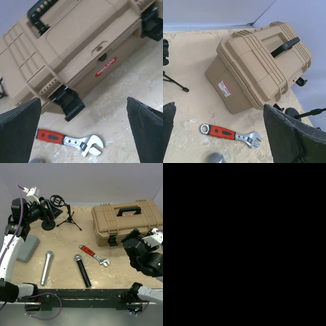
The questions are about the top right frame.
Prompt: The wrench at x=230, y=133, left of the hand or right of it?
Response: Right

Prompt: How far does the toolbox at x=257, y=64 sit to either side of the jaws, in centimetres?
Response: Right: 9.8 cm

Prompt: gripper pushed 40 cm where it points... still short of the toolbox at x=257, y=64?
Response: No

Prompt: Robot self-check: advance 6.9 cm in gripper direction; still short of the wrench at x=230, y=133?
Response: Yes

